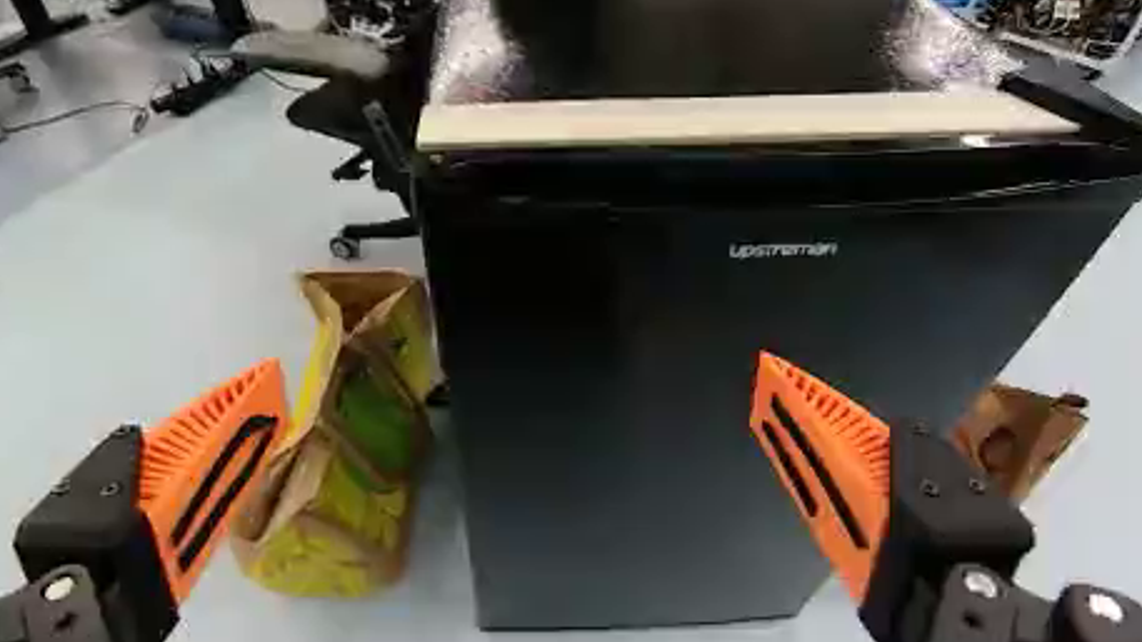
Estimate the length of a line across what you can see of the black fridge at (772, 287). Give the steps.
Actual span ≈ 44.5 cm
Edge pixels: (434, 298), (1073, 279)
Apparent span = sqrt((1073 - 434)^2 + (298 - 279)^2) = 639 px
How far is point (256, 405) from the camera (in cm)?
16.4
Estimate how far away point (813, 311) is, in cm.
42.2
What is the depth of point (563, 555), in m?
0.683
